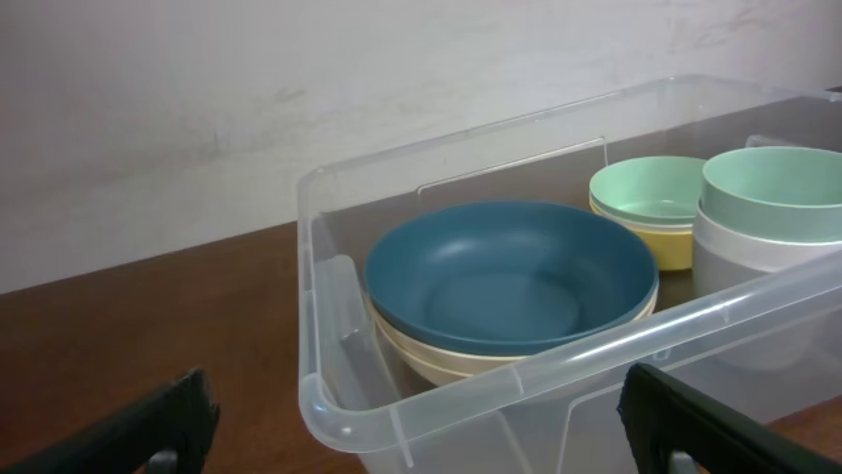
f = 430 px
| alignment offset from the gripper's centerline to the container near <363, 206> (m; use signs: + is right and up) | -0.052, -0.070 |
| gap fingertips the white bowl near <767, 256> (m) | 0.216 |
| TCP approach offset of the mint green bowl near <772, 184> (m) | 0.175 |
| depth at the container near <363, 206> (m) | 0.381 |
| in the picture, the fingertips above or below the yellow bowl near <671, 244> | below |
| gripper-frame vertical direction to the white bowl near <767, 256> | down |
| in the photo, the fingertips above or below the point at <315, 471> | above |
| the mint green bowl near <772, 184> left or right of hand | right |
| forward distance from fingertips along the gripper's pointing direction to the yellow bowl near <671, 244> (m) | 0.227 |
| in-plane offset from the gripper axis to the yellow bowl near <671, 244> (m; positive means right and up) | 0.196, -0.079 |
